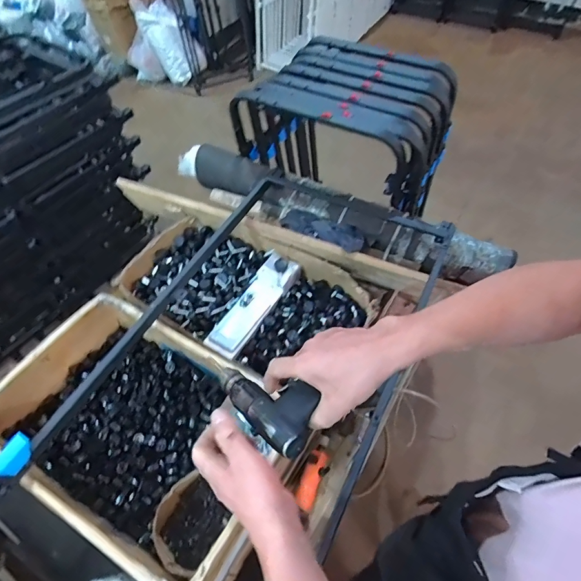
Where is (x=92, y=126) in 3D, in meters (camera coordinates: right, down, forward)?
(-0.835, -0.691, 1.648)

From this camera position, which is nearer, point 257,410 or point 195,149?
point 257,410

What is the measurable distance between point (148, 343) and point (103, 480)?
300 millimetres

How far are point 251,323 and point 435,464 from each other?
1007 millimetres

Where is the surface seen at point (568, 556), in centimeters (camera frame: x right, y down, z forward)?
(19.3, 18.5, 27.1)

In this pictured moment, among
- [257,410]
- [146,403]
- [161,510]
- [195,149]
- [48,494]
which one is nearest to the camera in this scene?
[257,410]

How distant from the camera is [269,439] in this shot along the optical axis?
1.468 ft

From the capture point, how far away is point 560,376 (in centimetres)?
142.9

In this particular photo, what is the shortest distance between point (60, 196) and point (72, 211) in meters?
0.090

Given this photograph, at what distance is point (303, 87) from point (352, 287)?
55.9 cm

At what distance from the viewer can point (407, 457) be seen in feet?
4.742

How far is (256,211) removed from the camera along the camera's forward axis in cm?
107.6

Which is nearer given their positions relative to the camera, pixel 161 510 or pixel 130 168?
pixel 161 510

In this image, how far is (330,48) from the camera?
45.97 inches

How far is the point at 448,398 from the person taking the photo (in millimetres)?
1489

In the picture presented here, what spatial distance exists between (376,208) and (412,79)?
0.374 metres

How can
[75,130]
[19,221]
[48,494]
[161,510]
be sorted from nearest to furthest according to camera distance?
[48,494], [161,510], [19,221], [75,130]

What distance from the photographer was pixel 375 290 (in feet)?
3.361

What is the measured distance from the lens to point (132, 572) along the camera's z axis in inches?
22.42

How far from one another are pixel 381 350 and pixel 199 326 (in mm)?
624

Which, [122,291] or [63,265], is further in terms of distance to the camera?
[63,265]

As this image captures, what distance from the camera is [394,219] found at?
3.035ft

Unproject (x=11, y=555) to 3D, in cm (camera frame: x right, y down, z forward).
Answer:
(-55.3, 52.4, 77.2)
